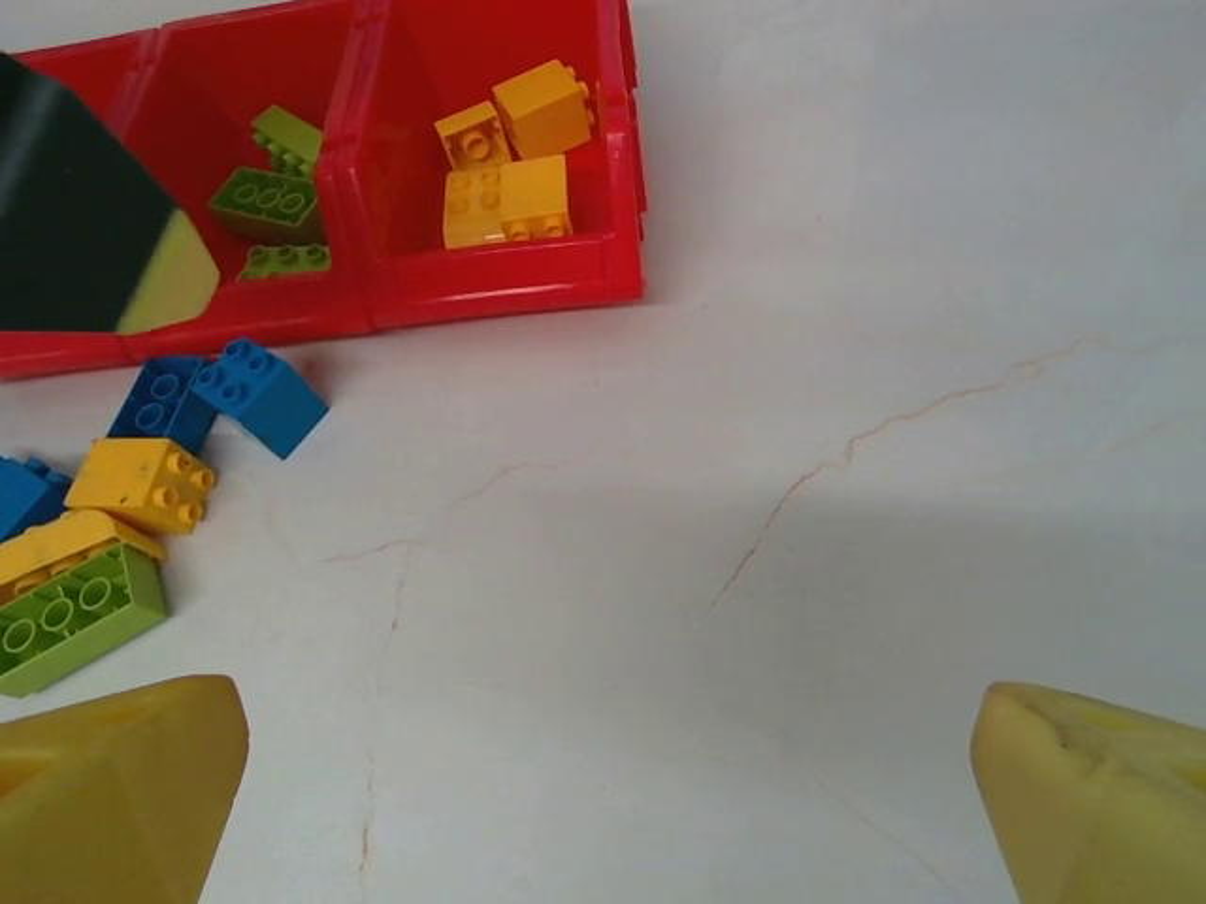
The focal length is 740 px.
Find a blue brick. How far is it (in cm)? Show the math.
Pixel: (249, 385)
Edge pixels: (218, 361), (310, 430)
Size in pixels = √((310 - 218)² + (430 - 361)²) = 115 px
Physical size ≈ 4.8 cm
Distance from the camera = focal length × physical size / size in pixels = 740 × 4.8 / 115 = 30.9 cm
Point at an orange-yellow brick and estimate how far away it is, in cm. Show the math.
Pixel: (144, 481)
Edge pixels: (132, 521), (155, 440)
Size in pixels = √((155 - 132)² + (521 - 440)²) = 84 px
Physical size ≈ 3.5 cm
Distance from the camera = focal length × physical size / size in pixels = 740 × 3.5 / 84 = 30.8 cm
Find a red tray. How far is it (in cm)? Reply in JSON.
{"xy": [374, 70], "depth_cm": 33.2}
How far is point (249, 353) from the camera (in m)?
0.318
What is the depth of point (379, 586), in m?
0.297
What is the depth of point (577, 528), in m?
0.295
